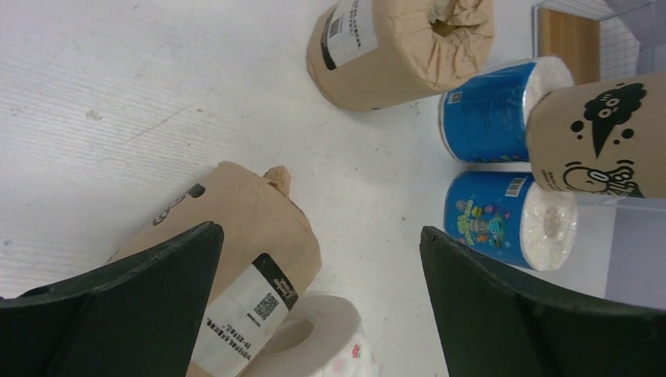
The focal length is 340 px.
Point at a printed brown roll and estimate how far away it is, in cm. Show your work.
Position in the image: (595, 125)
Edge pixels: (596, 82), (596, 193)
Apparent size = 193 - 82 = 111 px
True size ~ 9.8 cm
Depth = focal length * true size / apparent size = 340 * 9.8 / 111 = 30.0 cm
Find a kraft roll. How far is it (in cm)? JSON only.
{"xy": [389, 59], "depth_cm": 24.4}
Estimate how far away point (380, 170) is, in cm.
36.9
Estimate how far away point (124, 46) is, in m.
0.24
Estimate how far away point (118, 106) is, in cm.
24.4
